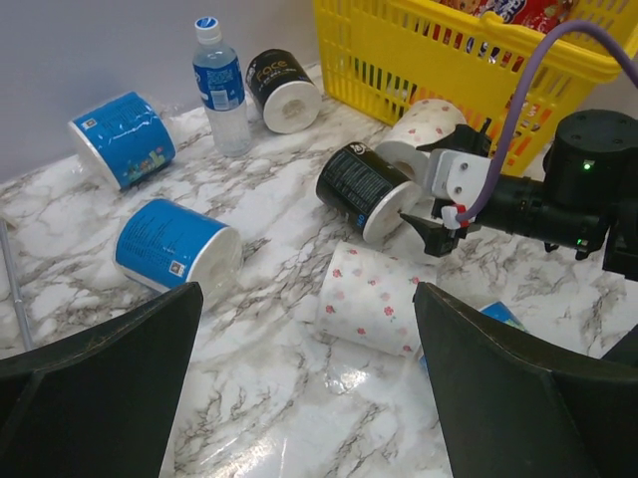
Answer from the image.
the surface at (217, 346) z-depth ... 47.4 cm
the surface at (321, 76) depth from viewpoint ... 77.9 cm
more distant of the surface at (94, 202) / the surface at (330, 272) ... The surface at (94, 202)
